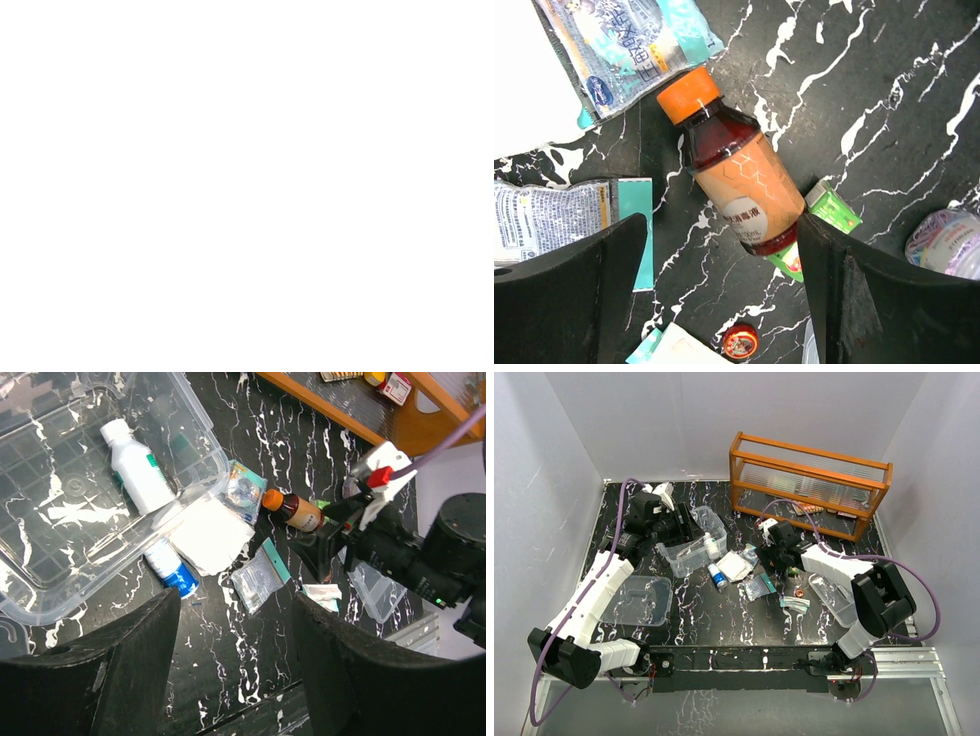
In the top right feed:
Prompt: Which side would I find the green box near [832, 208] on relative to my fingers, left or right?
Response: right

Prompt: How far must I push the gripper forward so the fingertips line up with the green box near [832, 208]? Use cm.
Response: 1.9 cm

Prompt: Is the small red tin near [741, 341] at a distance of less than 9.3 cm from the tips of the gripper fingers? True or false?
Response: false

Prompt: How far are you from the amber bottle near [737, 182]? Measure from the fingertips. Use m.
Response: 0.021 m

